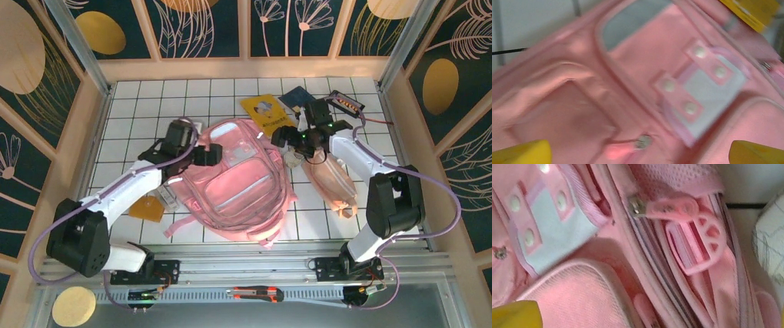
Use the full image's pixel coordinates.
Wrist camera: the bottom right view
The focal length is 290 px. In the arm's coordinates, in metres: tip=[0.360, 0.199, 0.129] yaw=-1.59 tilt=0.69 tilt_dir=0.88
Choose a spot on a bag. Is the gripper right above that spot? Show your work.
Bag: at (566, 248)
Spot straight below the gripper: (735, 262)
Offset right in the image ≈ -0.126 m
Offset up in the image ≈ -0.002 m
Image right, in the arm's axes = (cos(yaw), sin(yaw)) = (cos(-1.59), sin(-1.59)) = (-0.019, -1.000)
Image up, in the arm's axes = (-sin(yaw), cos(yaw)) = (1.000, -0.019)
Move = offset right × image right + offset up × image up = -0.126 × (-0.019, -1.000) + (-0.002) × (1.000, -0.019) = (0.000, 0.126) m
Goal = tip + move = (0.360, 0.199) + (0.000, 0.126) = (0.360, 0.325) m
Distance to move = √(0.000² + 0.126²) = 0.126 m
Lined up (within 0.02 m)? 0.126 ≥ 0.02, so no
